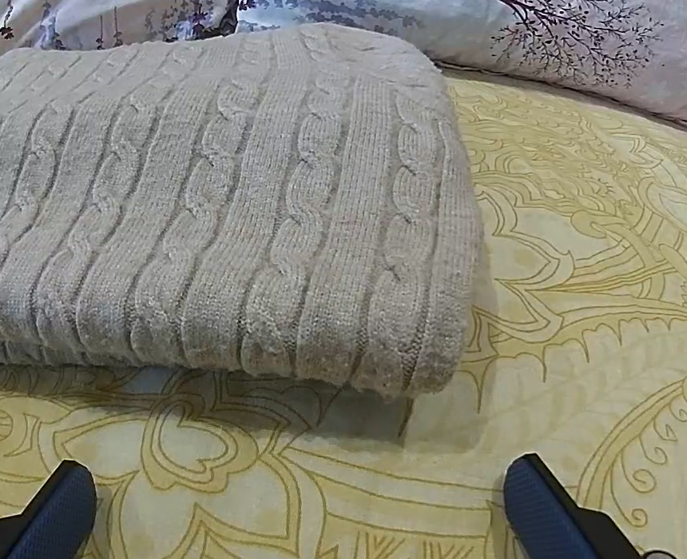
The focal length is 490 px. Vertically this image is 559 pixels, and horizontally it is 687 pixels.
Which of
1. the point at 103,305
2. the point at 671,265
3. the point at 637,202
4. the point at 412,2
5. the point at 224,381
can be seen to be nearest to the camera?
the point at 103,305

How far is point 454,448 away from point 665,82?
0.327 meters

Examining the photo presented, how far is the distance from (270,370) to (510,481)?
6.3cm

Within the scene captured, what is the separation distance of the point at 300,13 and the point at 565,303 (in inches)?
9.70

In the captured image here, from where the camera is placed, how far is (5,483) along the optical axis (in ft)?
0.327

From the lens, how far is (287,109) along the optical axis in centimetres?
14.6

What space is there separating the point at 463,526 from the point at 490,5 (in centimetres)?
29.7

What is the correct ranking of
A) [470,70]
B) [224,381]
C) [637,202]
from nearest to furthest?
[224,381] < [637,202] < [470,70]

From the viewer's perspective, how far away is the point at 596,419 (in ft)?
0.417

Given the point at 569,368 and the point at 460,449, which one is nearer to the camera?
the point at 460,449

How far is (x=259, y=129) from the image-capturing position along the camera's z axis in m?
0.140

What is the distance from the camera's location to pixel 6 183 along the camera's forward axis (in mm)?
126

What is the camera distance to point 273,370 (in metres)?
0.105

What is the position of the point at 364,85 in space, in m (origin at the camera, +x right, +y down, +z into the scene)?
(0.008, -0.066, 0.160)

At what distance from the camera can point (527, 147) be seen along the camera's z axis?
244mm

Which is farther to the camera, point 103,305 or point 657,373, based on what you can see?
point 657,373

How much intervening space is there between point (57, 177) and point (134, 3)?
0.776ft

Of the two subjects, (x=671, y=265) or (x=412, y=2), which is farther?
(x=412, y=2)

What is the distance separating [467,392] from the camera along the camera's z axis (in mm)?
132

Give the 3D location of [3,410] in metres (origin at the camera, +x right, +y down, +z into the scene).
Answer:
(-0.099, 0.037, 0.116)

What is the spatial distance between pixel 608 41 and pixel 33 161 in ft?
1.101

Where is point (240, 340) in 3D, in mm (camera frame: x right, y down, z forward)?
(-22, 13, 102)

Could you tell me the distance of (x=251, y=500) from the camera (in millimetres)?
106
